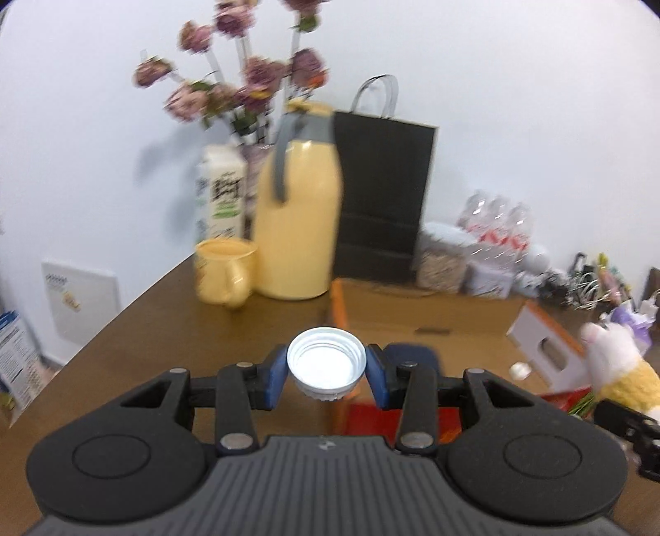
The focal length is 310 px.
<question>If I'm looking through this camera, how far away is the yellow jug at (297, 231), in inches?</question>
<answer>17.9 inches.</answer>
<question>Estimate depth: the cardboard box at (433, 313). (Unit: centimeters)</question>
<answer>43.6 centimeters.</answer>
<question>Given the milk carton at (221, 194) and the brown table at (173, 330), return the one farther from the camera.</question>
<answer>The milk carton.</answer>
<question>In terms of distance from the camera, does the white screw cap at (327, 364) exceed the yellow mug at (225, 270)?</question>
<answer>Nope.</answer>
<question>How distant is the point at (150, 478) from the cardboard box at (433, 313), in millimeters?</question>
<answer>438 millimeters.</answer>
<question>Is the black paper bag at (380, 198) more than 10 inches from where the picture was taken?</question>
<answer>Yep.</answer>
